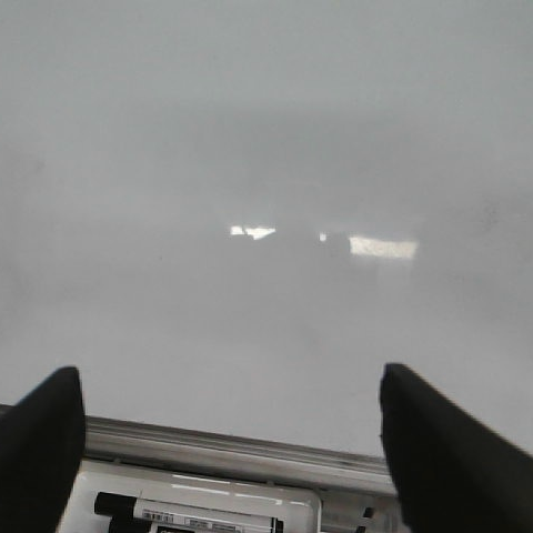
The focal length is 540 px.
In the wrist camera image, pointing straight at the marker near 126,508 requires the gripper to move down.
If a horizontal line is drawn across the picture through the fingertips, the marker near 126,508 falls below it.
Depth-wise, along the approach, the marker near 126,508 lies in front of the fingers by 23 centimeters.
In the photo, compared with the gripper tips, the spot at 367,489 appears lower.
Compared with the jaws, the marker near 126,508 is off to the left.
